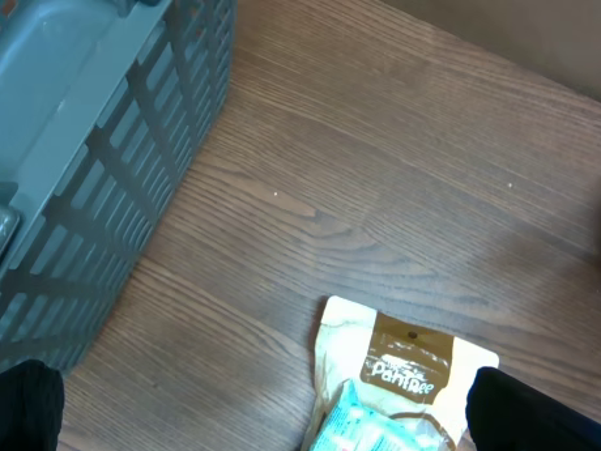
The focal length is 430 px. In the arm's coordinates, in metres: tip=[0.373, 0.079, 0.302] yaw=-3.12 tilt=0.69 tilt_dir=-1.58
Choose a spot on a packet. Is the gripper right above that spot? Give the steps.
Packet: pixel (396, 367)
Going straight down, the gripper lands at: (247, 348)
Gap right in the image ≈ 0.124 m
Gap up in the image ≈ -0.013 m
Image right, in the arm's axes = (cos(yaw), sin(yaw)) = (cos(-3.12), sin(-3.12)) = (-1.000, -0.022)
Image up, in the arm's axes = (-sin(yaw), cos(yaw)) = (0.022, -1.000)
Move = gap right × image right + gap up × image up = 0.124 × (-1.000, -0.022) + (-0.013) × (0.022, -1.000) = (-0.124, 0.010) m
Goal = tip + move = (0.373, 0.079) + (-0.124, 0.010) = (0.249, 0.089) m
Length of the move = √((-0.124)² + 0.010²) = 0.124 m
Lined up (within 0.02 m)? 0.124 ≥ 0.02, so no
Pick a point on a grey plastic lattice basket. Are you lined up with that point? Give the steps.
Grey plastic lattice basket: pixel (30, 106)
Going straight down, the gripper lands at: (247, 348)
Gap right in the image ≈ -0.221 m
Gap up in the image ≈ 0.230 m
Image right, in the arm's axes = (cos(yaw), sin(yaw)) = (cos(-3.12), sin(-3.12)) = (-1.000, -0.022)
Image up, in the arm's axes = (-sin(yaw), cos(yaw)) = (0.022, -1.000)
Move = gap right × image right + gap up × image up = -0.221 × (-1.000, -0.022) + 0.230 × (0.022, -1.000) = (0.226, -0.225) m
Goal = tip + move = (0.373, 0.079) + (0.226, -0.225) = (0.599, -0.146) m
Length of the move = √(0.226² + (-0.225)²) = 0.319 m
Lined up (within 0.02 m)? 0.319 ≥ 0.02, so no
